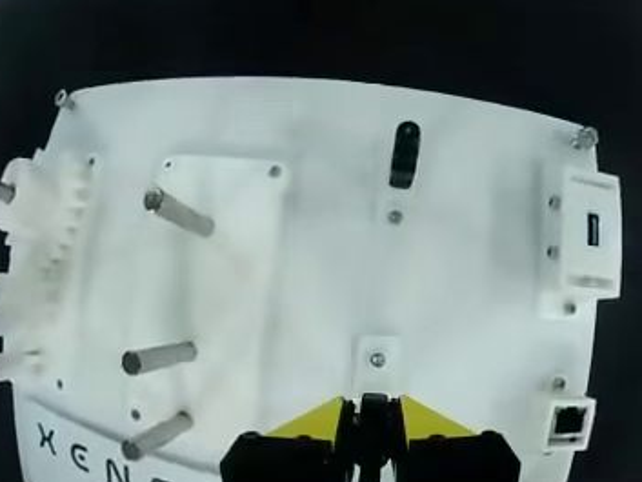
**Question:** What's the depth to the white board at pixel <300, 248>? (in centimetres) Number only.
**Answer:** 15.1

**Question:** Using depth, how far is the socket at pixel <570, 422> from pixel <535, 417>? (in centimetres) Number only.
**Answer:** 1.6

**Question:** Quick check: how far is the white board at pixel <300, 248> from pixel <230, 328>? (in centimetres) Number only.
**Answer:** 4.2

